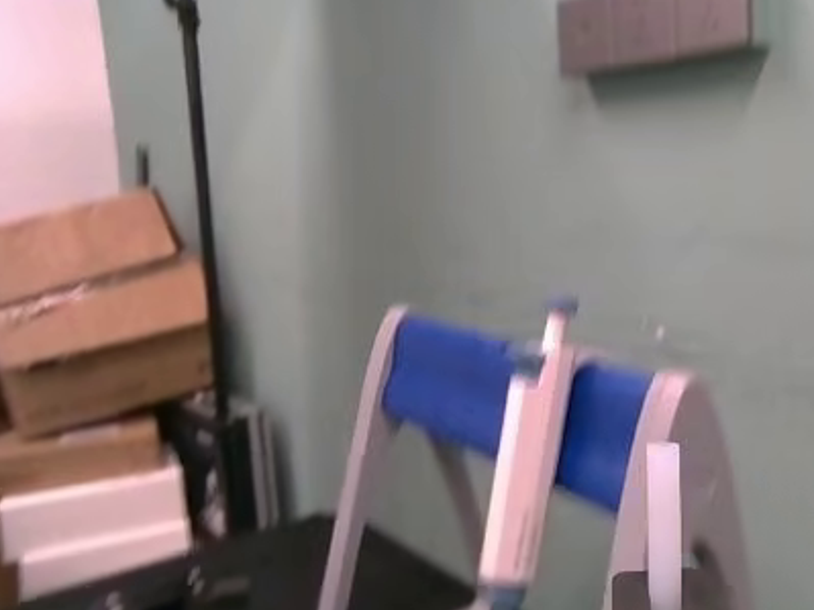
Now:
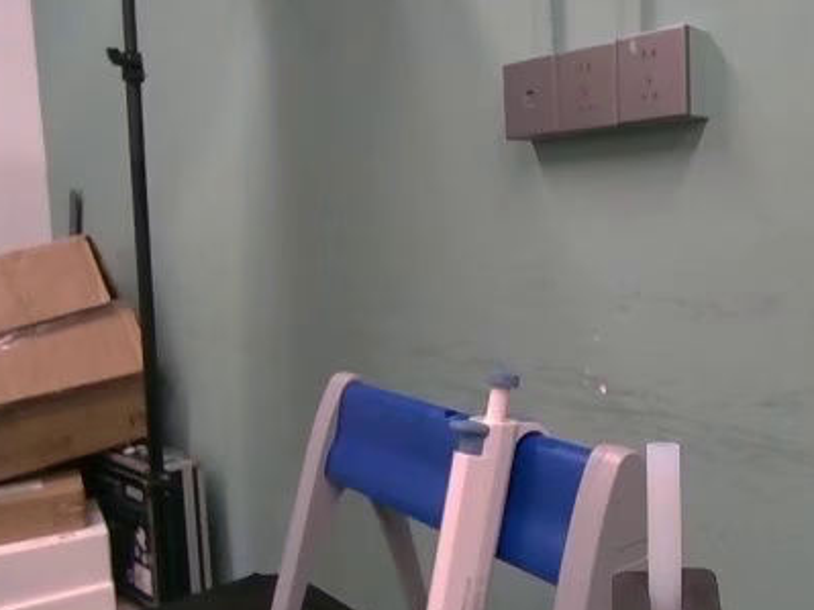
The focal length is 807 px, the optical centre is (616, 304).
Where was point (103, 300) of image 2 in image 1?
[169, 251]
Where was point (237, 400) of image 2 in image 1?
[299, 347]
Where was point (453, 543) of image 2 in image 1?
[510, 474]
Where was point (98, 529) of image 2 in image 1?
[173, 471]
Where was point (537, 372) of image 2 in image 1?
[594, 318]
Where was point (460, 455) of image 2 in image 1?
[516, 385]
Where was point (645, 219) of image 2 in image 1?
[704, 155]
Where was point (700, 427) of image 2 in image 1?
[761, 369]
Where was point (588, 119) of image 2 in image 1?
[645, 50]
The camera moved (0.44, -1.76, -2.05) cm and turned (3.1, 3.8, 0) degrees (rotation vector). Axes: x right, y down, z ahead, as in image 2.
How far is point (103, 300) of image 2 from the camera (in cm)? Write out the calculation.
In image 1: (169, 251)
Lens distortion: small
Corrected for the turn = (169, 251) rotated by (-3.1, -3.8, 0) degrees = (97, 293)
Disparity in y = 293 − 300 = -7 px, too small to triangulate
Depth ≈ 162.6 cm
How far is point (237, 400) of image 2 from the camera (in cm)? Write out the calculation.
In image 1: (299, 347)
Lens distortion: small
Corrected for the turn = (299, 347) rotated by (-3.1, -3.8, 0) degrees = (234, 393)
Disparity in y = 393 − 400 = -7 px, too small to triangulate
Depth ≈ 152.8 cm
